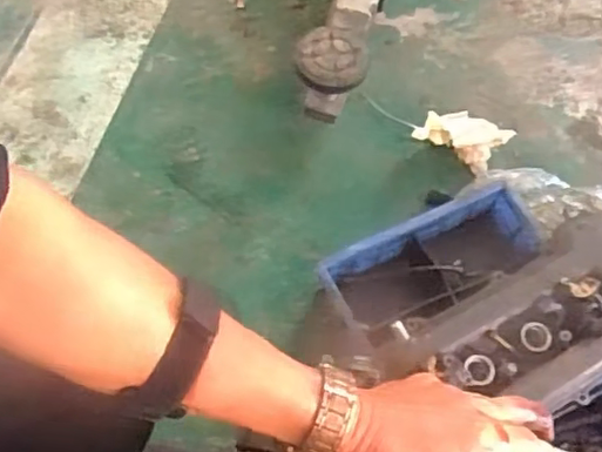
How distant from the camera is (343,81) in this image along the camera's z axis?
1048 mm

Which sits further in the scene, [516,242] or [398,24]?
[398,24]

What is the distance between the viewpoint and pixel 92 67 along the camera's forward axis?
4.014 feet

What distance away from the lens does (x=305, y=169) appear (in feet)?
3.846

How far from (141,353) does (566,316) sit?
67.5 centimetres

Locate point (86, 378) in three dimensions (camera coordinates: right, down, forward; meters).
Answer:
(-0.105, 0.074, 0.333)

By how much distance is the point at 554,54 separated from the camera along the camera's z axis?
50.95 inches

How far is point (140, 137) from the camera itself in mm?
1160

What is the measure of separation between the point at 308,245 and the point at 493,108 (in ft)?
1.425

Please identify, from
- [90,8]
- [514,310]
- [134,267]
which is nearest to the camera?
[134,267]

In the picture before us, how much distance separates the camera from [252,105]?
4.034 feet

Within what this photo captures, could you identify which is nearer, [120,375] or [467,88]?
[120,375]

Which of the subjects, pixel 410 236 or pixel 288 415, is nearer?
pixel 288 415

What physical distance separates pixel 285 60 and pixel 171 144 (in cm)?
27.1

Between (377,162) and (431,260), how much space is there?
0.766ft

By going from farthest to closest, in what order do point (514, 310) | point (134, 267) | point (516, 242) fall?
point (516, 242) > point (514, 310) > point (134, 267)

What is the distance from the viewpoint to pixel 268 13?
1315 mm

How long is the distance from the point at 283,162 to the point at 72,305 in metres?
0.886

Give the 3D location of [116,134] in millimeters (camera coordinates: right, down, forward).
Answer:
(-309, -153, 1153)

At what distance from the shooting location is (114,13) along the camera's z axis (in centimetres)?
128.5

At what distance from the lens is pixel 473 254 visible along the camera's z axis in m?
1.008

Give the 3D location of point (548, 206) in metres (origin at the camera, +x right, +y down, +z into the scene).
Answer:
(0.381, -0.031, 1.072)

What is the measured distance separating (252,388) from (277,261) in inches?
28.15
